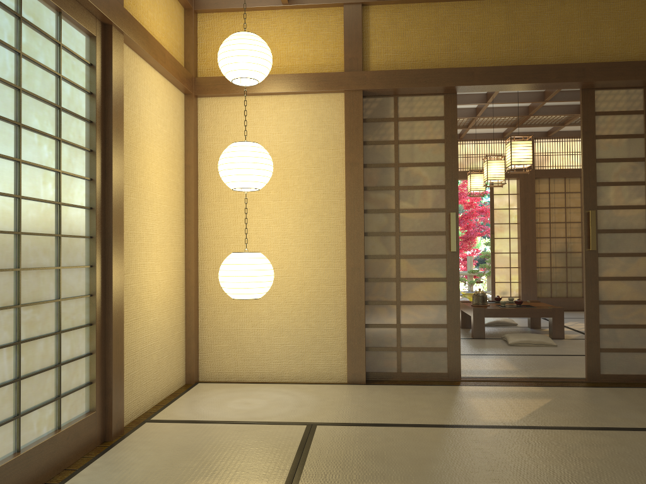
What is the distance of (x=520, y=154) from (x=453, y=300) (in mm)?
2115

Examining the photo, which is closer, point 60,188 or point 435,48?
point 60,188

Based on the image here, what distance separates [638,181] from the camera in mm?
4242

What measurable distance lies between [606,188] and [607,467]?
95.3 inches

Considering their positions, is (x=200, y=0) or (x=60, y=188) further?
(x=200, y=0)

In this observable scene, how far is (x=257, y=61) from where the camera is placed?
3.57 metres

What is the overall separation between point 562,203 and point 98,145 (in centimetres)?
825

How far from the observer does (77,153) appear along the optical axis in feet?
9.10

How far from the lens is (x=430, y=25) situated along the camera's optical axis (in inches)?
168

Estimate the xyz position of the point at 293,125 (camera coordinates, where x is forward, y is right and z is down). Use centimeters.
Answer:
(435, -23, -91)

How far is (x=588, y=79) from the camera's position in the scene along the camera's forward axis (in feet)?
13.4

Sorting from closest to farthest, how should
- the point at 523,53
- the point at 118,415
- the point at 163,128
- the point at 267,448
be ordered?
the point at 267,448 < the point at 118,415 < the point at 163,128 < the point at 523,53

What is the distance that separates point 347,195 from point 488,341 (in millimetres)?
2900

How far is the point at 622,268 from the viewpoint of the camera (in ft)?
13.9

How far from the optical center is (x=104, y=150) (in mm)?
2993

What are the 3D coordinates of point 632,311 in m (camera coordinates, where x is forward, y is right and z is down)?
(4.22, 2.34, 0.53)

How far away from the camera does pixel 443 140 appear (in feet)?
14.3

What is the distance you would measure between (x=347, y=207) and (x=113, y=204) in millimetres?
1807

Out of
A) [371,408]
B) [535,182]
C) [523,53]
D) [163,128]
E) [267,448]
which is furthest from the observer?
[535,182]

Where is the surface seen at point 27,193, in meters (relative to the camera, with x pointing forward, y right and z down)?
(2.37, -1.25, -0.21)

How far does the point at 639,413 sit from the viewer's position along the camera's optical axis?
336 centimetres

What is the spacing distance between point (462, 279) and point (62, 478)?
9.90m
